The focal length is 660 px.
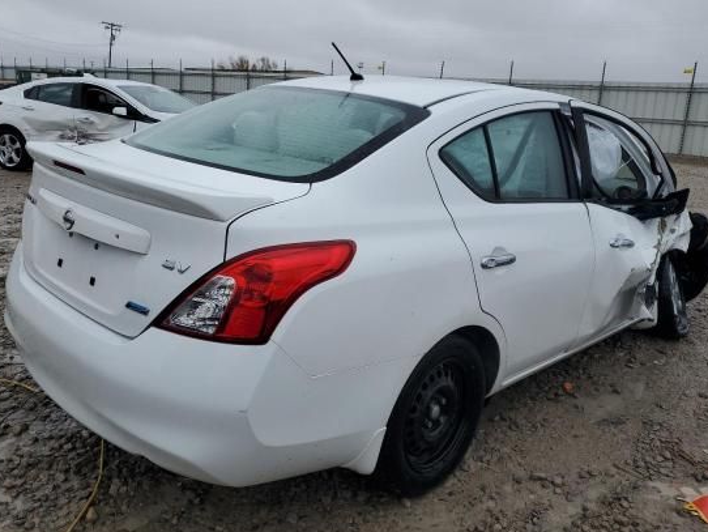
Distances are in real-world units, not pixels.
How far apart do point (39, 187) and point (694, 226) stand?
14.3ft

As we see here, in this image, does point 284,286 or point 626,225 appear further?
point 626,225

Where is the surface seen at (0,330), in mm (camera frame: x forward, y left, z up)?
(3882, 2057, -372)

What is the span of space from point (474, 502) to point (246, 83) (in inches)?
1183

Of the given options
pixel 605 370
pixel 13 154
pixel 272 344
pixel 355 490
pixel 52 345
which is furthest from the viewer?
pixel 13 154

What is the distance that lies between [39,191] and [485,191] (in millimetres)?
1742

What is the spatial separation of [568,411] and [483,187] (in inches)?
57.6

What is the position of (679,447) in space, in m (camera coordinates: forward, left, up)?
(3.15, -1.54, -0.86)

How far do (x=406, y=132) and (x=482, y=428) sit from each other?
154cm

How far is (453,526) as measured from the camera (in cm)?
249

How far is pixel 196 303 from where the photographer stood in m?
1.92

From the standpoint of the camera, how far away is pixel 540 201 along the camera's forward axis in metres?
2.90

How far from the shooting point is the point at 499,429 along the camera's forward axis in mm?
3201

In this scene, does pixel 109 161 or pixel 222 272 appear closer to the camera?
pixel 222 272

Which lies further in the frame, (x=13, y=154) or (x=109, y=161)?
(x=13, y=154)

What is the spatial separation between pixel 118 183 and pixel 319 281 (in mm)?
743

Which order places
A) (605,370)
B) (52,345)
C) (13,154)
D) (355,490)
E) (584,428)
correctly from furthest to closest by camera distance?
(13,154) > (605,370) > (584,428) > (355,490) > (52,345)

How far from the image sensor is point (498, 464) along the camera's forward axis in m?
2.90

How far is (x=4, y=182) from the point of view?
9.03 meters

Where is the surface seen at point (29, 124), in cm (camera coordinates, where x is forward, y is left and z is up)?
(970, 476, 207)

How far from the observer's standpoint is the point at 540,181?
9.85 ft

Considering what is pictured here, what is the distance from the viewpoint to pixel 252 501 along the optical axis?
255 cm

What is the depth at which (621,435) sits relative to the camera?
323 cm
